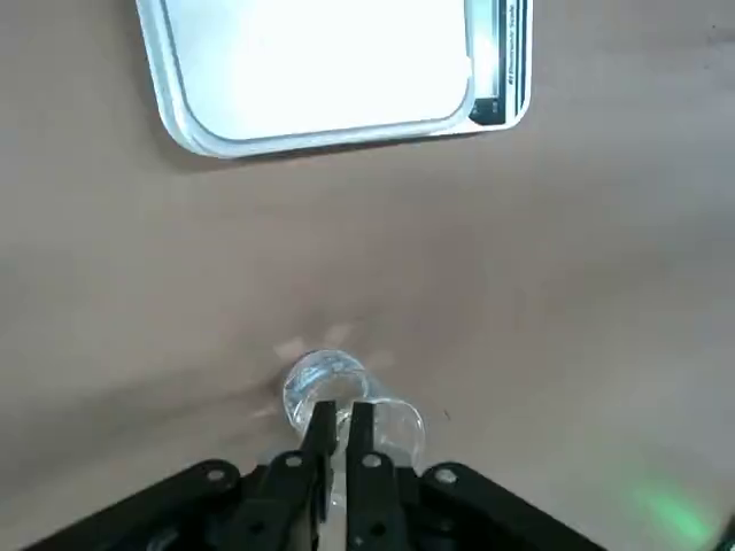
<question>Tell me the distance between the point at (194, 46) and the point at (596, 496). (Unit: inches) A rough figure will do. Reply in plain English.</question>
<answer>Straight-line distance, the point at (194, 46) to the point at (596, 496): 19 inches.</answer>
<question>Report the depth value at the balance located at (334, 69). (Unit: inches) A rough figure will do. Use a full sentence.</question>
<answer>The camera sees the balance located at (334, 69) at a depth of 8 inches.</answer>
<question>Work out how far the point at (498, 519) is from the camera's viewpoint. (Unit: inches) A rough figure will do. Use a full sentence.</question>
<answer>The point at (498, 519) sits 3 inches from the camera.</answer>
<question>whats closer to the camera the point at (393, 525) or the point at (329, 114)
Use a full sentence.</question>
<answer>Measured from the camera, the closer of the point at (393, 525) and the point at (329, 114) is the point at (393, 525).</answer>
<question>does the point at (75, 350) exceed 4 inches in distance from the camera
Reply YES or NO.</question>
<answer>YES</answer>
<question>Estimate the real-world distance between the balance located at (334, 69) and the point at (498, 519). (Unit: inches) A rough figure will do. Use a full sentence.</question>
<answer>In the real scene, the balance located at (334, 69) and the point at (498, 519) are separated by 7 inches, point to point.</answer>
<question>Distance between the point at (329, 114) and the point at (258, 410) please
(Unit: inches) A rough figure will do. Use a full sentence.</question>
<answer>The distance separating the point at (329, 114) and the point at (258, 410) is roughly 7 inches.</answer>
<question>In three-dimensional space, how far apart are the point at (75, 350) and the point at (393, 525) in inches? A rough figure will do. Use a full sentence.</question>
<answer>Measured point to point, the point at (75, 350) and the point at (393, 525) are 8 inches apart.</answer>
